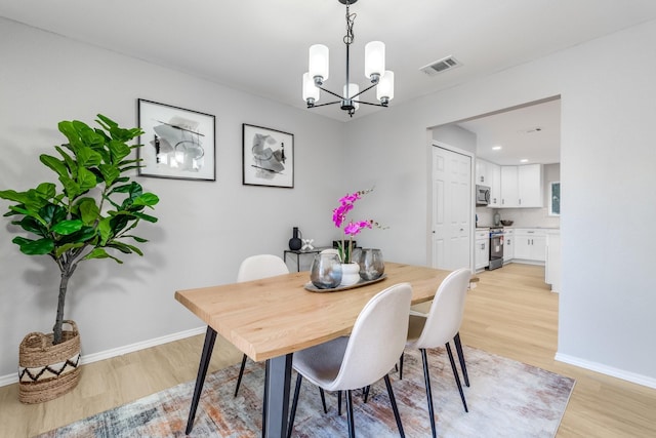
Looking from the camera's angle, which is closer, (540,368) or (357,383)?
(357,383)

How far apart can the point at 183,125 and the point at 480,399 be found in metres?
3.21

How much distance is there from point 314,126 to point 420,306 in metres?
2.64

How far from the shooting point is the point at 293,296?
1563 mm

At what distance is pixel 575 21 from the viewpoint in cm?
203

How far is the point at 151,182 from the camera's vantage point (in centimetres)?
263

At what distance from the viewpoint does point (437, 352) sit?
8.34ft

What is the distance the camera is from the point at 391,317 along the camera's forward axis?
1197 mm

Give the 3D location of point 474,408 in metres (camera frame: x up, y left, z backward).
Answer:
(-1.14, -0.88, -1.79)

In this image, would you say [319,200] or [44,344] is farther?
[319,200]

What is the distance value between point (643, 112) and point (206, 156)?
3491mm

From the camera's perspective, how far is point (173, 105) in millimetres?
2762

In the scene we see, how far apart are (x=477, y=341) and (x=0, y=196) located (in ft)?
11.9

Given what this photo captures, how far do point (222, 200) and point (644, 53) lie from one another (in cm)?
355

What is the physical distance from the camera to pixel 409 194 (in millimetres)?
3508

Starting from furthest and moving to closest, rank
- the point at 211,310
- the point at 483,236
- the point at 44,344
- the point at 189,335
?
the point at 483,236
the point at 189,335
the point at 44,344
the point at 211,310

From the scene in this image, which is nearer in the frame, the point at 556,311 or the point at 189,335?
the point at 189,335

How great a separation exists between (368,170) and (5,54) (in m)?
3.38

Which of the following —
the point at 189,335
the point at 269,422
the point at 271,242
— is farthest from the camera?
the point at 271,242

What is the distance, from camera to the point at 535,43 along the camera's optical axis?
7.55ft

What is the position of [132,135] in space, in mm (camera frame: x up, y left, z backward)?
(576, 1354, -2064)

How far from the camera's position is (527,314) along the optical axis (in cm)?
344

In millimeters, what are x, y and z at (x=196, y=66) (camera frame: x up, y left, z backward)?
(1386, 1196, -2703)
